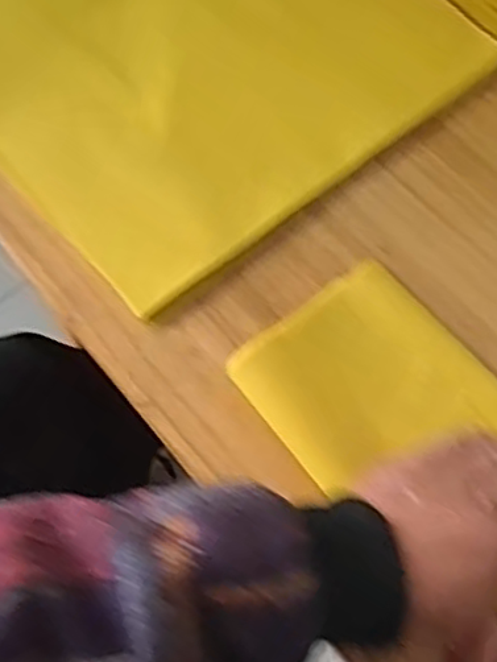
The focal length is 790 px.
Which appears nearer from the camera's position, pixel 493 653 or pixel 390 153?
pixel 493 653

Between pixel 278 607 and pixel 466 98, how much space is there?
36.9cm

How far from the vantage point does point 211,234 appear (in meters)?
0.473

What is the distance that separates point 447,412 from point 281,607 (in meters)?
0.175

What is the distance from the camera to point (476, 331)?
0.461m

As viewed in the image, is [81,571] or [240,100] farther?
[240,100]

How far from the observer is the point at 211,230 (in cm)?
47.4

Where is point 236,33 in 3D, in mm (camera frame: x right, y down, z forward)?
(-8, -191, 532)

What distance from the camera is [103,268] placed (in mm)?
470

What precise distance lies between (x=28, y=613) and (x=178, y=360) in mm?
204

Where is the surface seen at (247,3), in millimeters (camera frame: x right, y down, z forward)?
(-1, -215, 543)

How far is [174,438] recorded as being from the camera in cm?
43.5

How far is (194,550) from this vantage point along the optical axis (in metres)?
0.291

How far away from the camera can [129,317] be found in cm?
45.2

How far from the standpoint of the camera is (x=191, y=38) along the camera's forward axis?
0.533 meters

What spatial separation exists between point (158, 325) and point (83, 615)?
208 millimetres

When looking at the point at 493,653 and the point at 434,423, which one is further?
the point at 434,423

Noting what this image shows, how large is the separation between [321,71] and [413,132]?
7.1cm

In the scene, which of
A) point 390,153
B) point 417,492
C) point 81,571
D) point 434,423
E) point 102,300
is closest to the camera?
point 81,571

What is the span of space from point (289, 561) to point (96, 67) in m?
0.358

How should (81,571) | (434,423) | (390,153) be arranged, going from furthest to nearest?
(390,153)
(434,423)
(81,571)

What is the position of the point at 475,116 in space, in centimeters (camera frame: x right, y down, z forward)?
(14.5, -13.6, 52.3)

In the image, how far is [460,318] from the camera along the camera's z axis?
46.4 centimetres
